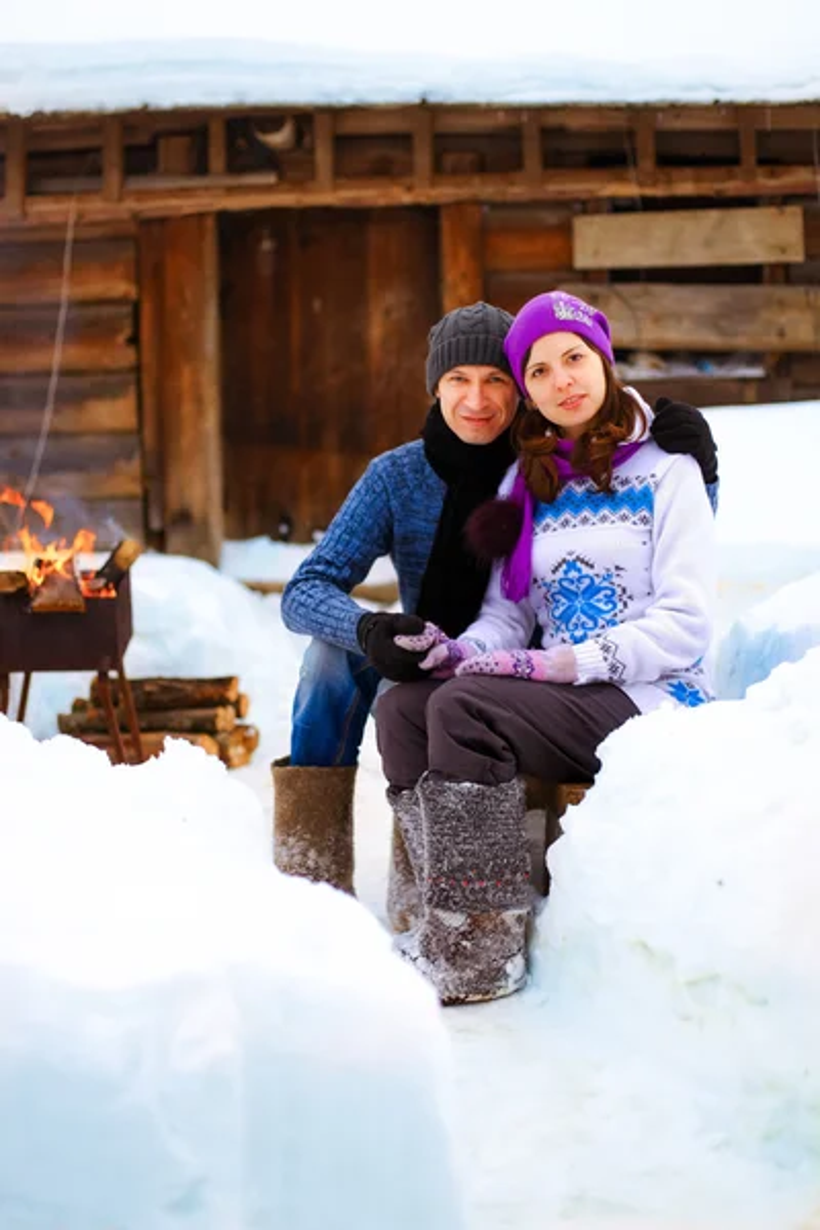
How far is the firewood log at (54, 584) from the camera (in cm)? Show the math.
Edge pixels: (30, 601), (85, 601)
Physical size ≈ 20.8 cm
Apparent size = 85 - 30 = 55 px
Focal length ≈ 1460 px
Depth = focal length × physical size / apparent size = 1460 × 20.8 / 55 = 552.1 cm
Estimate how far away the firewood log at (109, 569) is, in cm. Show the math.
Edge pixels: (137, 540), (87, 591)
Physical size ≈ 27.9 cm
Apparent size = √((137 - 87)² + (591 - 540)²) = 71 px
Depth = focal length × physical size / apparent size = 1460 × 27.9 / 71 = 573.7 cm
